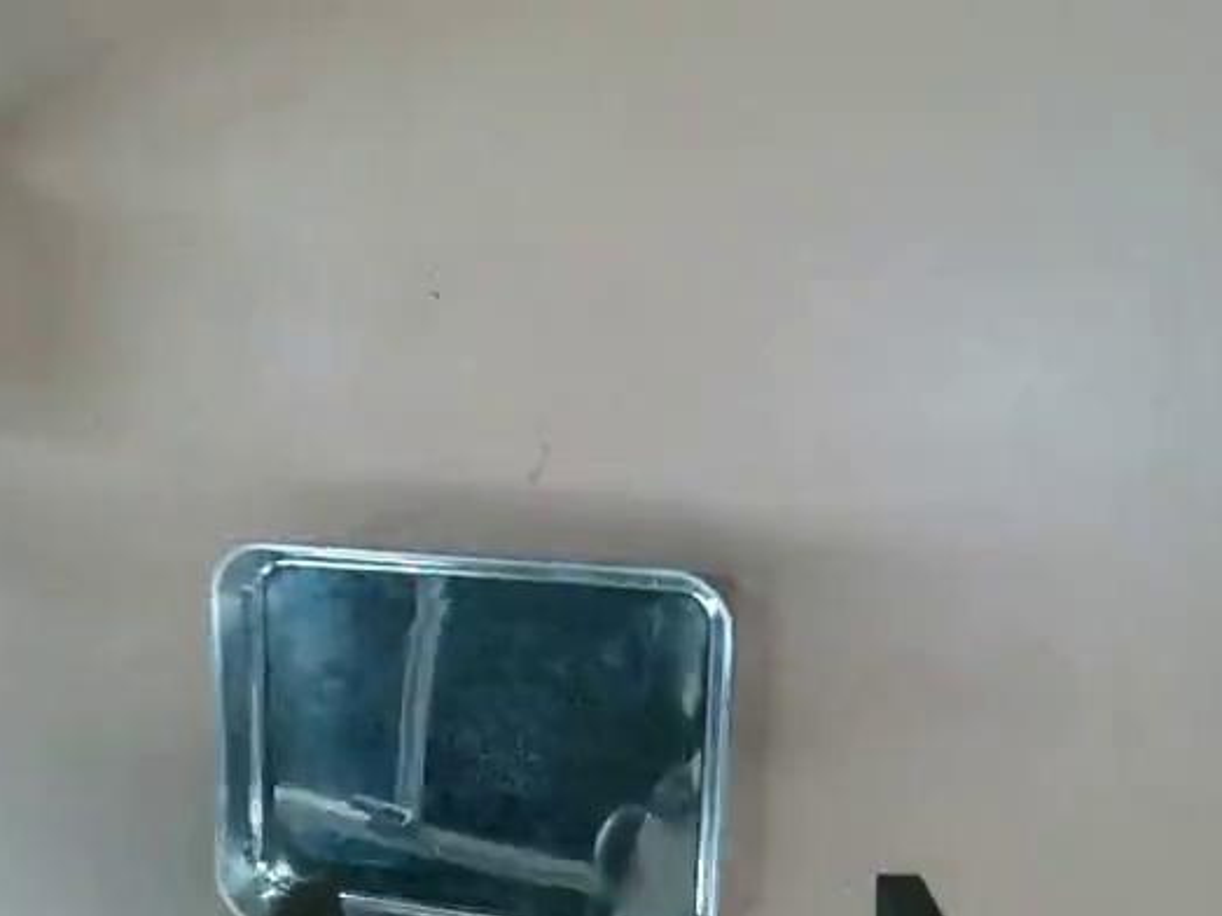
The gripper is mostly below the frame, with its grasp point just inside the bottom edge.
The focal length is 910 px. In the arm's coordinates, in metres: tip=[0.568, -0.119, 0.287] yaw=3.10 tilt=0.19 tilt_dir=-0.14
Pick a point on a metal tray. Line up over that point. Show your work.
Metal tray: pixel (480, 741)
Going straight down, the gripper lands at: (760, 621)
Gap right in the picture ≈ -0.140 m
Gap up in the picture ≈ -0.065 m
Picture right, in the arm's axes = (cos(yaw), sin(yaw)) = (cos(3.10), sin(3.10)) = (-0.999, 0.042)
Picture up, in the arm's axes = (-sin(yaw), cos(yaw)) = (-0.042, -0.999)
Move = gap right · picture right + gap up · picture up = -0.140 · (-0.999, 0.042) + (-0.065) · (-0.042, -0.999) = (0.143, 0.059) m
Target = tip + move = (0.568, -0.119) + (0.143, 0.059) = (0.711, -0.060) m
Distance to move = √(0.143² + 0.059²) = 0.155 m
Lined up to begin with (within 0.02 m)? 0.155 ≥ 0.02, so no
